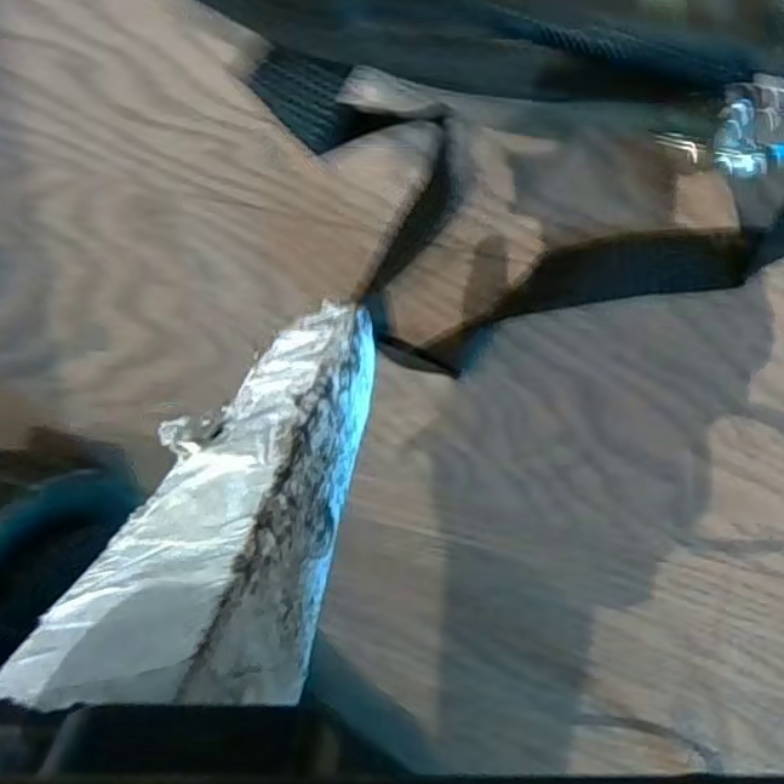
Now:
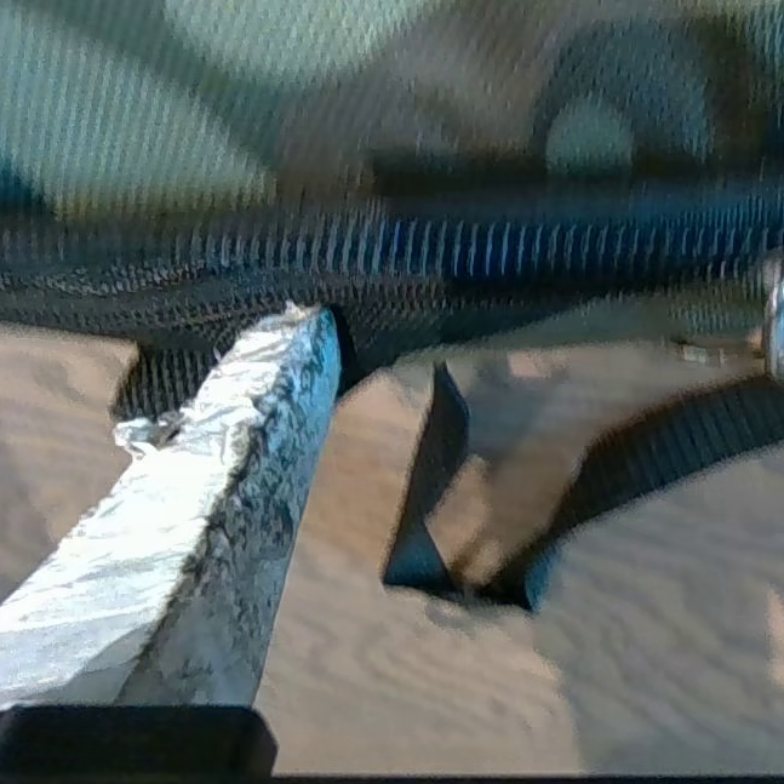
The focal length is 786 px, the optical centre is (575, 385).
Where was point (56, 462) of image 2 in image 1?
[63, 149]
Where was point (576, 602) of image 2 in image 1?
[491, 383]
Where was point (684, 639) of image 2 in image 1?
[568, 433]
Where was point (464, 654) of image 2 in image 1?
[387, 406]
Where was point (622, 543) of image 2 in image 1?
[542, 342]
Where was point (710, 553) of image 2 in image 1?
[609, 367]
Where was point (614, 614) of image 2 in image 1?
[519, 400]
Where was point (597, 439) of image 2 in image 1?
[552, 252]
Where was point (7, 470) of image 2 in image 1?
[12, 145]
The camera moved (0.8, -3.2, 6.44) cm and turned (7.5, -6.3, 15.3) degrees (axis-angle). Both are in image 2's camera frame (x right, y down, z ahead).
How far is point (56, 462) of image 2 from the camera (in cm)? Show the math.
Same point in image 1: (63, 149)
Lens distortion: small
Corrected for the turn = (63, 149) rotated by (-7.5, 6.3, -15.3) degrees = (159, 387)
Disparity in x = 159 - 56 = 103 px
Pixels from centre = 159 - 575 = -416 px
Depth = (focal length * move right - pixels from centre * move ahead) / disparity = (786 * 0.8 - (-416) * 6.44) / 103 = (628.8 - (-2679.04)) / 103 = 3307.84 / 103 = 32.1 cm
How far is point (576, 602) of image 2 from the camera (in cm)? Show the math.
Same point in image 1: (491, 383)
Lens distortion: small
Corrected for the turn = (491, 383) rotated by (-7.5, 6.3, -15.3) degrees = (593, 496)
Disparity in y = 496 - 602 = -106 px
Pixels from centre = 496 - 385 = 111 px
Depth = (focal length * move down - pixels from centre * move ahead) / disparity = (786 * (-3.2) - 111 * 6.44) / (-106) = (-2515.2 - 714.84) / (-106) = -3230.04 / (-106) = 30.5 cm
